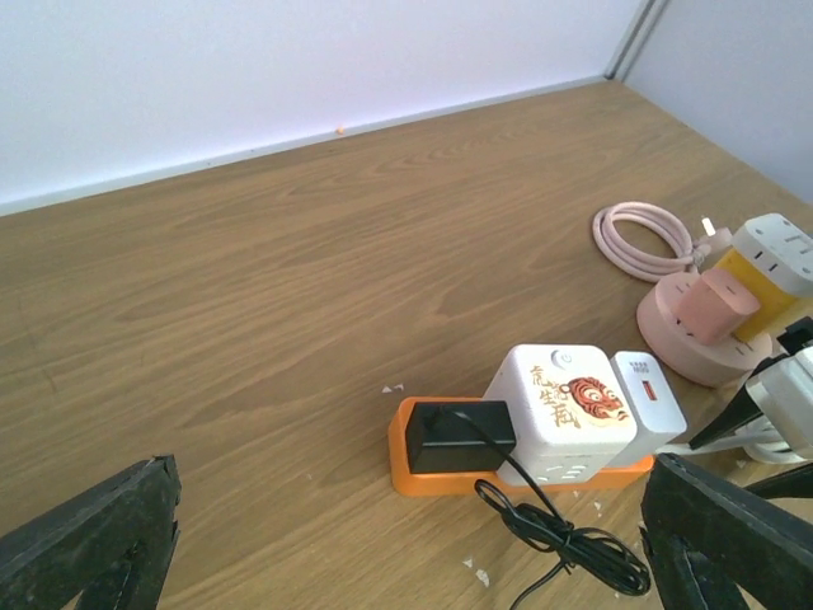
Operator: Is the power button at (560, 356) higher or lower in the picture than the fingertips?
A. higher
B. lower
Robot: A
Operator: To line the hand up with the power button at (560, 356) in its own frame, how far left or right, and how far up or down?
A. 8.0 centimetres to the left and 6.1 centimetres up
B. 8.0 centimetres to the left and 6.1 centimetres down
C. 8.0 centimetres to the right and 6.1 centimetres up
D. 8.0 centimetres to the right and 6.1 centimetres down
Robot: D
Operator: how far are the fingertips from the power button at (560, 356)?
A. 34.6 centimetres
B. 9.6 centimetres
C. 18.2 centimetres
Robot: C
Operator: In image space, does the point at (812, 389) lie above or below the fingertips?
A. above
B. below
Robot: A
